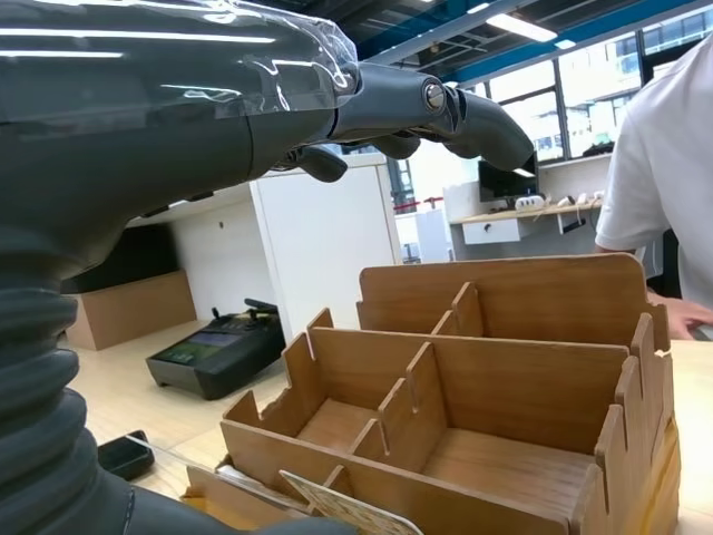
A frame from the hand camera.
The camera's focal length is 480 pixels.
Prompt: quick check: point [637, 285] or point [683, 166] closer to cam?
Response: Should be point [637, 285].

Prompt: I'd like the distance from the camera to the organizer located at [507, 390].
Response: The depth is 21.9 centimetres.

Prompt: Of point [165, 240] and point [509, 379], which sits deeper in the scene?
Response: Point [165, 240] is farther.

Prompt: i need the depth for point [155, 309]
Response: Roughly 110.1 centimetres.

